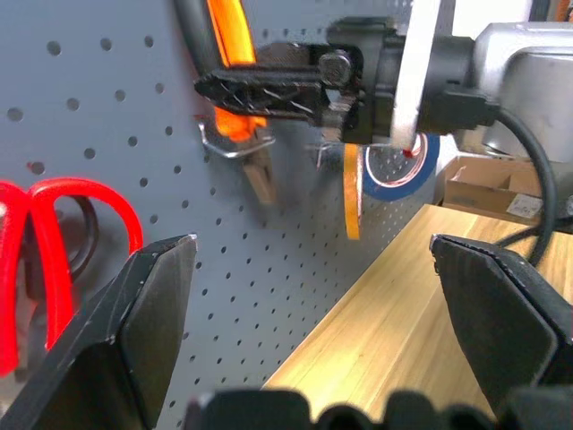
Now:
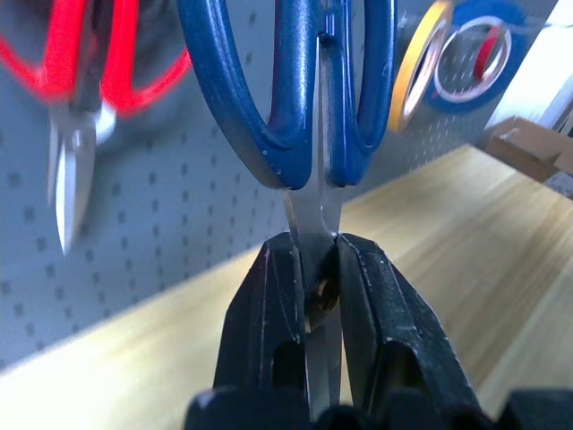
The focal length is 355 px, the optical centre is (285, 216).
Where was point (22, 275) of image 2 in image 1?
out of view
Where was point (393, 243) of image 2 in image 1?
[391, 334]
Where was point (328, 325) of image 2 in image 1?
on the gripper
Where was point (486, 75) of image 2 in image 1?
[416, 155]
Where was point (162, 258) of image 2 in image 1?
out of view
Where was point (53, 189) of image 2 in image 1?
out of view
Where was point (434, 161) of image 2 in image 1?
[401, 232]
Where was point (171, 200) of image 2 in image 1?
hidden
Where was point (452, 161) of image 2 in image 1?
[417, 226]
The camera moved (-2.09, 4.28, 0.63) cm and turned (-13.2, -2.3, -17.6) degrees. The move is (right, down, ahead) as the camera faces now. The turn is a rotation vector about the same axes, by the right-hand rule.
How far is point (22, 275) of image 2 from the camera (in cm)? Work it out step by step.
Same point in image 1: out of view, so can't triangulate
Estimated depth ≈ 21.5 cm
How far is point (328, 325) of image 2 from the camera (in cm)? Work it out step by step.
Same point in image 1: it moves with the camera, so can't triangulate
Estimated depth ≈ 10.2 cm
